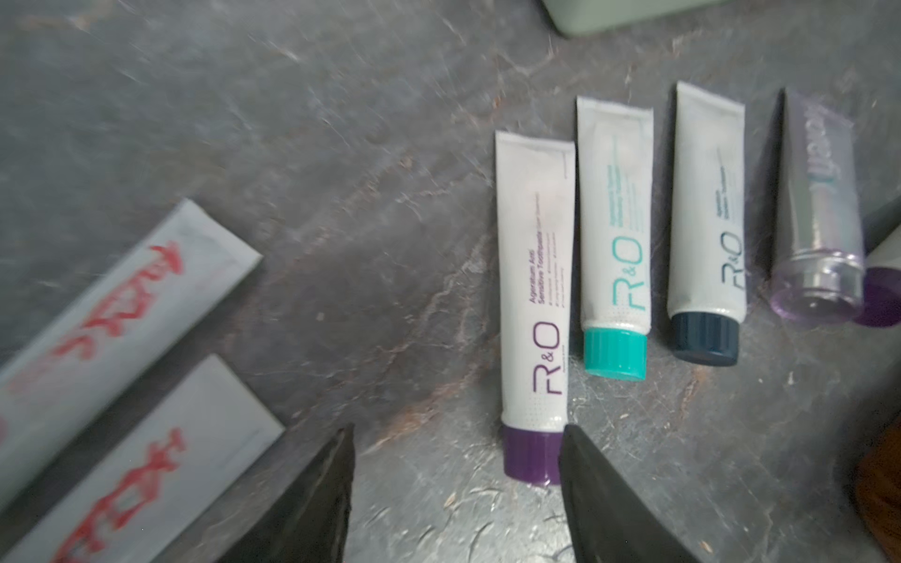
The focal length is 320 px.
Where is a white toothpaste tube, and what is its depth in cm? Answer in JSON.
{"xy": [536, 163], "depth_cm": 17.7}
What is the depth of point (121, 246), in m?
0.157
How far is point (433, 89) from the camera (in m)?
0.191
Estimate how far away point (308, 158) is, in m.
0.174
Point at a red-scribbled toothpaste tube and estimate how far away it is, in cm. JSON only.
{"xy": [142, 306], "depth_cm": 14.0}
